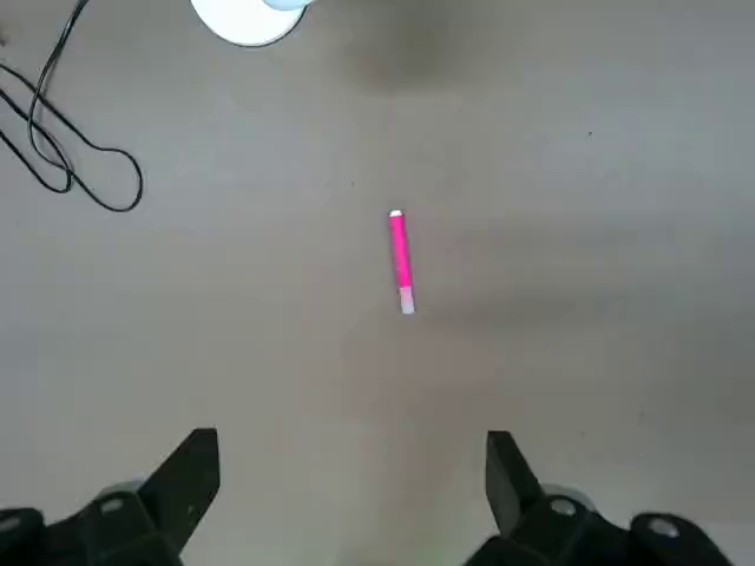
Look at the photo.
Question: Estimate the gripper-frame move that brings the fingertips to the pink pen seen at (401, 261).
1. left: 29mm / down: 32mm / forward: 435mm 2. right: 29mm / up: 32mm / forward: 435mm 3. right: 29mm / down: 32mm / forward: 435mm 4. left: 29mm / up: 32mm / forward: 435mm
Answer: 2.

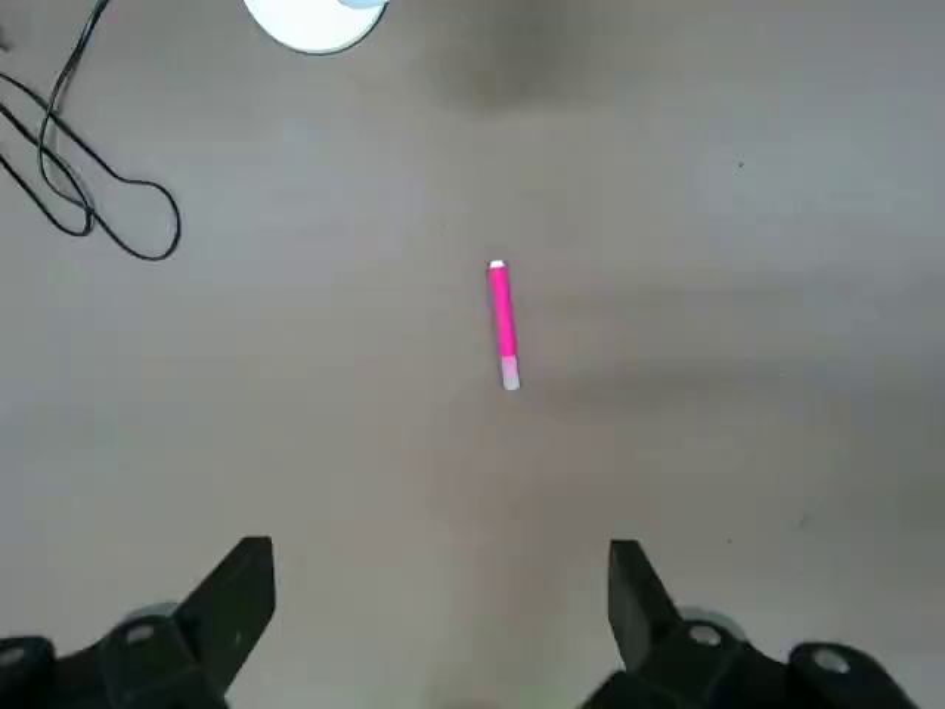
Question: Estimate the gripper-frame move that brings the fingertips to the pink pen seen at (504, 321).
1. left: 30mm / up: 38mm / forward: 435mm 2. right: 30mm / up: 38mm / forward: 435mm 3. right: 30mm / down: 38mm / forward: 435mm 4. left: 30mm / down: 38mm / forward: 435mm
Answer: 2.

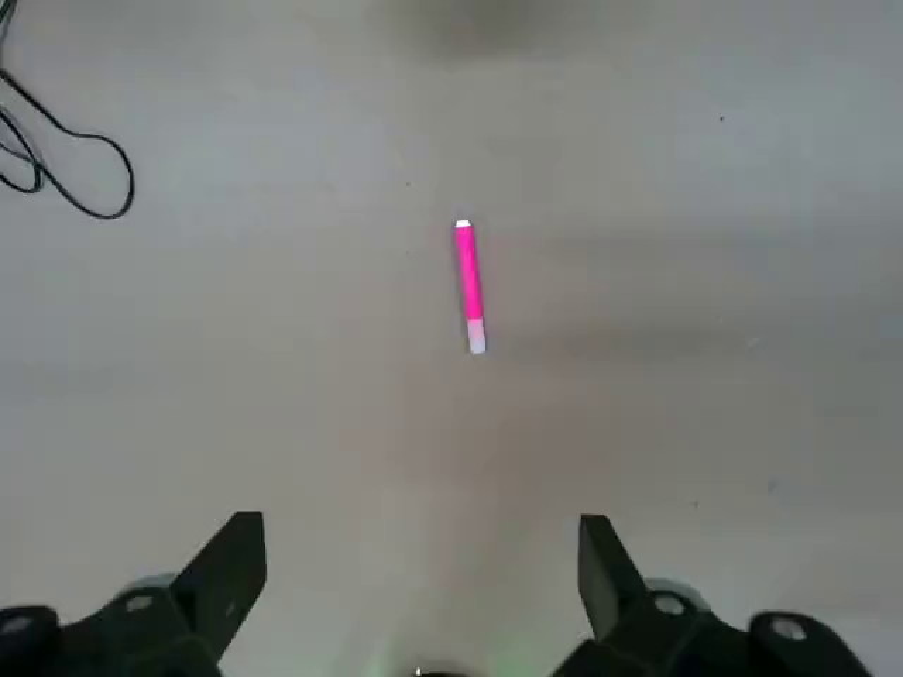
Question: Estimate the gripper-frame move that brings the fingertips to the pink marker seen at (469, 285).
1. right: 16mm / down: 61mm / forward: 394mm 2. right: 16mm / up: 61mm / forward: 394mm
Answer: 2.

